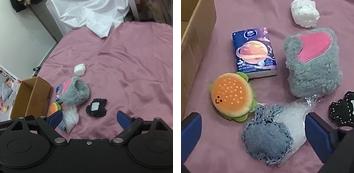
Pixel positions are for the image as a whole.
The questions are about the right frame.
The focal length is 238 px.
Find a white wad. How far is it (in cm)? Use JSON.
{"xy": [305, 13], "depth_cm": 34.7}
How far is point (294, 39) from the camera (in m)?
0.278
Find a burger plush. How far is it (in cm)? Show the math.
Location: (232, 96)
Edges: (221, 74), (244, 120)
Span in pixels = √((244 − 221)² + (120 − 74)²) = 51 px
Actual span ≈ 6.2 cm
Depth = focal length × actual span ÷ span in pixels = 238 × 6.2 ÷ 51 = 28.9 cm
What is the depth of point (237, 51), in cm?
31.5
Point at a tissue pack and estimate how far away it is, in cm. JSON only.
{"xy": [254, 51], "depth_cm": 31.3}
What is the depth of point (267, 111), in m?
0.263
